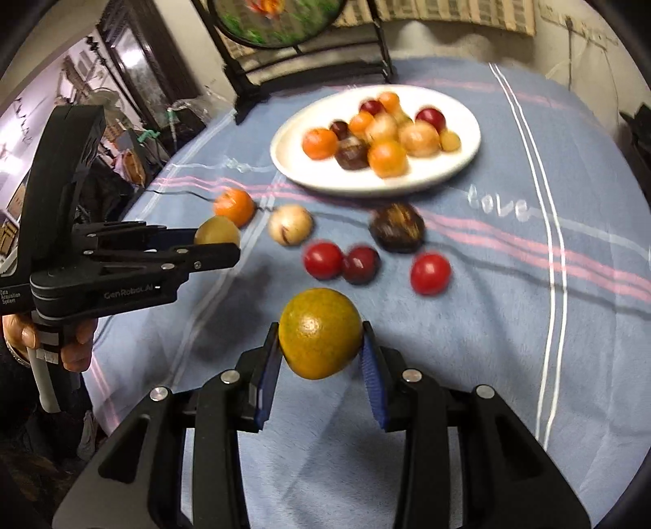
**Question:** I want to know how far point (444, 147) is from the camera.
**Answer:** The depth is 22.6 cm.

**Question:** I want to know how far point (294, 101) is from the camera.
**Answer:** The depth is 43.7 cm.

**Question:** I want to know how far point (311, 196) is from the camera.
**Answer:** The depth is 26.4 cm.

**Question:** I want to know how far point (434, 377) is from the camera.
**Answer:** The depth is 14.1 cm.

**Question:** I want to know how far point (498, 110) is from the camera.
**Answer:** The depth is 24.4 cm.

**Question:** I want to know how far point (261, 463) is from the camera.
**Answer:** The depth is 13.8 cm.

